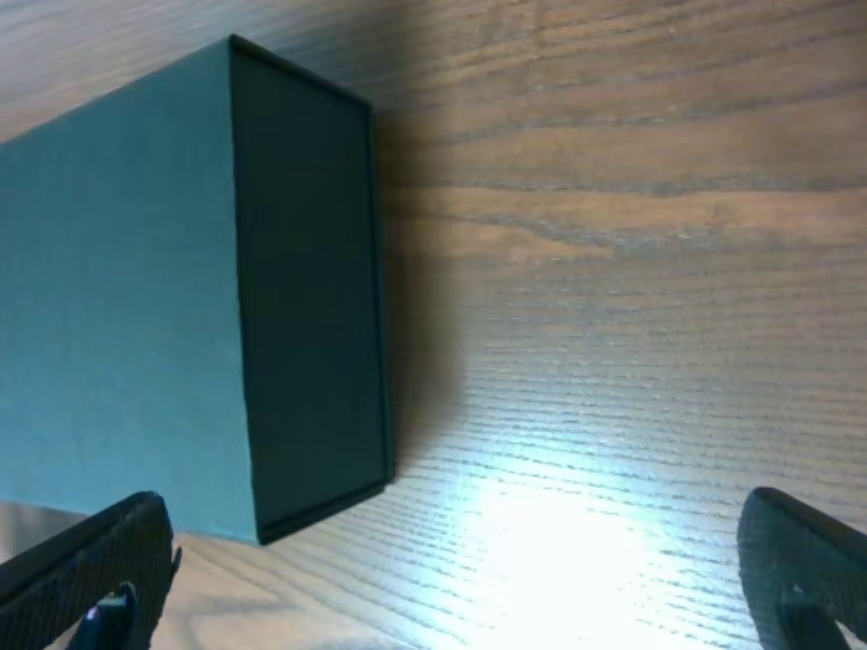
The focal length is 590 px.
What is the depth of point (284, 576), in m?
0.315
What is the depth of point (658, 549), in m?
0.214
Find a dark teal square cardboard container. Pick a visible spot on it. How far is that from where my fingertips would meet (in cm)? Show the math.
Where the fingertips would meet: at (444, 537), depth ≈ 9.5 cm
Dark teal square cardboard container: at (181, 367), depth ≈ 21.9 cm
Forward = object depth − fingertip depth = 21.9 − 9.5 = 12.4 cm
Right of the fingertips ≈ -9.9 cm
Down from the fingertips ≈ -1.8 cm
Total distance = √(forward² + right² + down²) = √(12.4² + (-9.9)² + (-1.8)²) = 16.0 cm
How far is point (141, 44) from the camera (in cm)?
37.1
